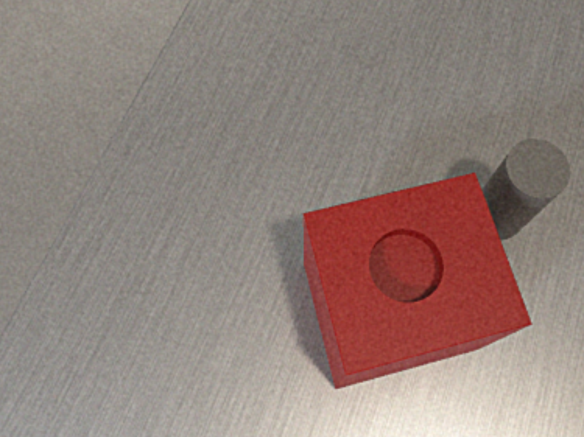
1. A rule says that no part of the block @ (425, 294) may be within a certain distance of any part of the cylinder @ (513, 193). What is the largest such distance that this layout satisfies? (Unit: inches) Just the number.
0.7
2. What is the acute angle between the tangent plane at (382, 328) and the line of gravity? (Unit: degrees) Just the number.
90
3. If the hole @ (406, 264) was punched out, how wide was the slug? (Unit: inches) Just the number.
1.0
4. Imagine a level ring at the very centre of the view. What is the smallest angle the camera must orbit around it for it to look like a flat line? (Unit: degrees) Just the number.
72
